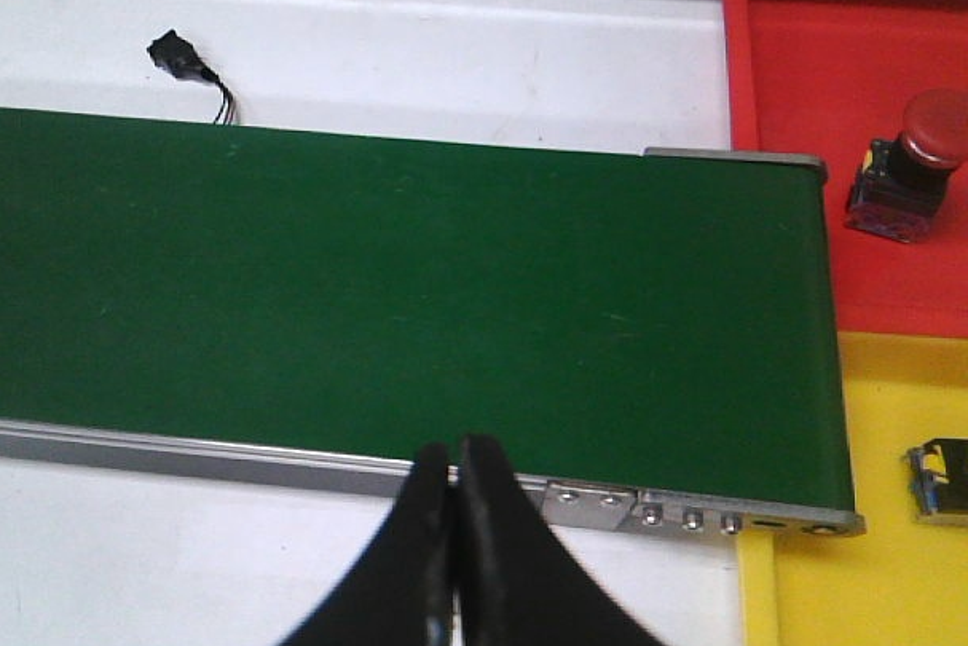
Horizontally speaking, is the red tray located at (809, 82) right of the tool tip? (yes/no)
yes
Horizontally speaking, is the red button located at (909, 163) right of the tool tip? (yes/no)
yes
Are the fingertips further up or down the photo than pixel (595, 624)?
up
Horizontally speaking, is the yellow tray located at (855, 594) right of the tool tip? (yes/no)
yes
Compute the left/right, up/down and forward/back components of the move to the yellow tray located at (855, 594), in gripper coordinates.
16.3 cm right, 16.4 cm down, 16.7 cm forward
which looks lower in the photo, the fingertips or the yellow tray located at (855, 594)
the yellow tray located at (855, 594)
